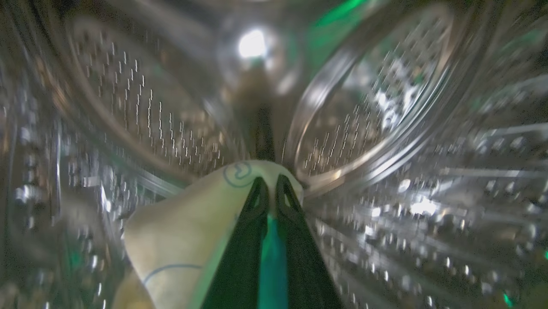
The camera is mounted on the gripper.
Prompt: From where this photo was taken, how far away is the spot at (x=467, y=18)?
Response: 18.1cm

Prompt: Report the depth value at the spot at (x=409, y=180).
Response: 23.1cm

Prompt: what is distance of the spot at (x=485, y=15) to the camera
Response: 17.4cm

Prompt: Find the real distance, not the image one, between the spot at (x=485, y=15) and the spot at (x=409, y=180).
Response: 17.2cm

